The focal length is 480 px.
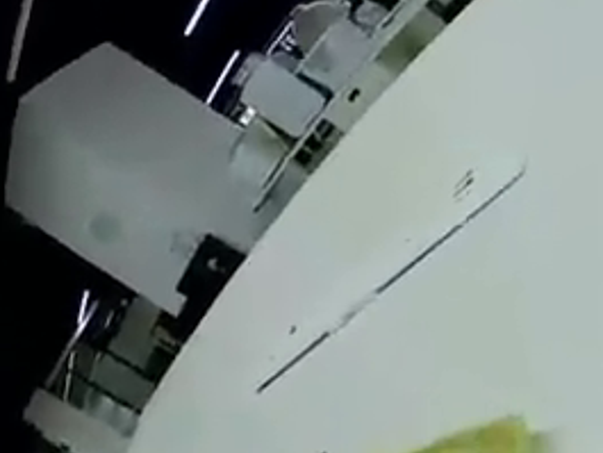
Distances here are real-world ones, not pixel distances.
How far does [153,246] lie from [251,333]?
8.412 feet

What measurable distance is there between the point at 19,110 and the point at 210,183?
57.39 inches

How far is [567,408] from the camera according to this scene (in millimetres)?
110

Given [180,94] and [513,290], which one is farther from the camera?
[180,94]

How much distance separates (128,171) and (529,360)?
2.890 meters

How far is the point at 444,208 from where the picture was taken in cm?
27.7

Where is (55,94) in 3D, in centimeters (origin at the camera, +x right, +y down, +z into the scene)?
(-166.3, -92.3, 284.3)

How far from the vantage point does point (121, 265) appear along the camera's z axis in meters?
3.178

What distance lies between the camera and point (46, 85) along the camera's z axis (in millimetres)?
2848

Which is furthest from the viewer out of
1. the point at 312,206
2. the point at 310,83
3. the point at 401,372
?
the point at 310,83

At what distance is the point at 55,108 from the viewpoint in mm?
2781

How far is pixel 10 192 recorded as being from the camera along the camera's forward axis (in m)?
3.174

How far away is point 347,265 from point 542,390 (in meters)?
0.262

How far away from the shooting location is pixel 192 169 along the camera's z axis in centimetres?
302.1

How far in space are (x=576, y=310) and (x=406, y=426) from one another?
8.5 cm

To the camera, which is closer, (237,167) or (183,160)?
(237,167)

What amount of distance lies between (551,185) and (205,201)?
9.228 ft

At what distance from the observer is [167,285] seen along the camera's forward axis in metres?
3.122

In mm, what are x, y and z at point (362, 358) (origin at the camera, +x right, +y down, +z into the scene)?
(33, 72, 255)

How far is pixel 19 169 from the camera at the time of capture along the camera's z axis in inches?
119.28

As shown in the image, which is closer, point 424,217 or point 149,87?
point 424,217

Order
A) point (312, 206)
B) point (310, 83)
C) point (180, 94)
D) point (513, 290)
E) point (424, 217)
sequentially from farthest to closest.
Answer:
point (180, 94), point (310, 83), point (312, 206), point (424, 217), point (513, 290)

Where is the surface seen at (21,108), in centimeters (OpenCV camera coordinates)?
(-187.9, -84.0, 274.7)
